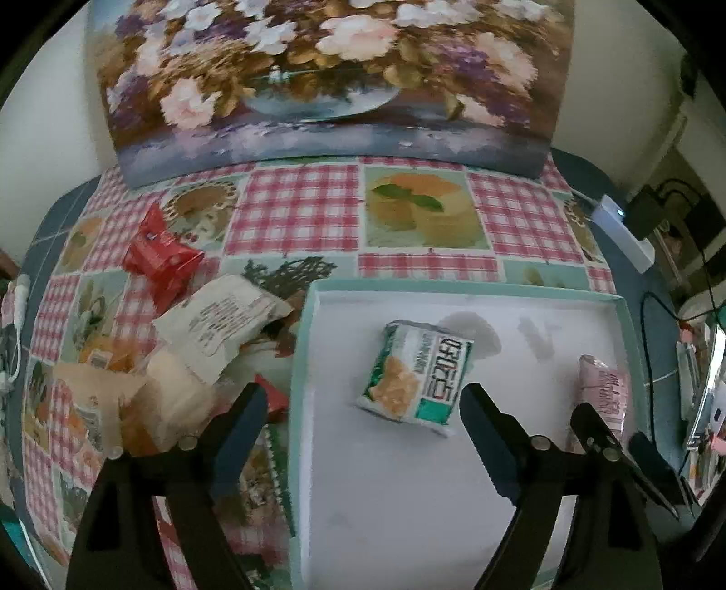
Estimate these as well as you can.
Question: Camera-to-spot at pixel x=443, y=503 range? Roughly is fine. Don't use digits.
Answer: Fifteen centimetres

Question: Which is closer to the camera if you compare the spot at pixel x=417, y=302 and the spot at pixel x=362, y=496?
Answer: The spot at pixel x=362, y=496

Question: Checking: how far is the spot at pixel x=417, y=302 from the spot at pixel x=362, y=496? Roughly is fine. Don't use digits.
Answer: Fourteen centimetres

